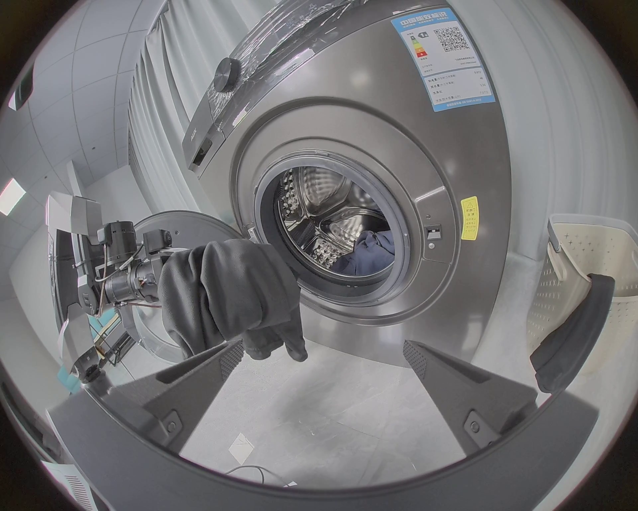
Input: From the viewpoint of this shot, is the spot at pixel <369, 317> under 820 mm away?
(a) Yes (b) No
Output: (a)
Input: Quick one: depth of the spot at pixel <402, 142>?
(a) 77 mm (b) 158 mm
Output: (b)
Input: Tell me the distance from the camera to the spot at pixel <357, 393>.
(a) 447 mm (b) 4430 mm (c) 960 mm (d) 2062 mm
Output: (a)
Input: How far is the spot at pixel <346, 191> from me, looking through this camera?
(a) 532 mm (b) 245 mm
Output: (a)
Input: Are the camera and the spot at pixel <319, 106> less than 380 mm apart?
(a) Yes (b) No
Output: (a)
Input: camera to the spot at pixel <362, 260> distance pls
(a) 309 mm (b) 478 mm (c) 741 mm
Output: (b)
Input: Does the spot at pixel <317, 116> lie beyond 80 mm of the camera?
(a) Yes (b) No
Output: (a)
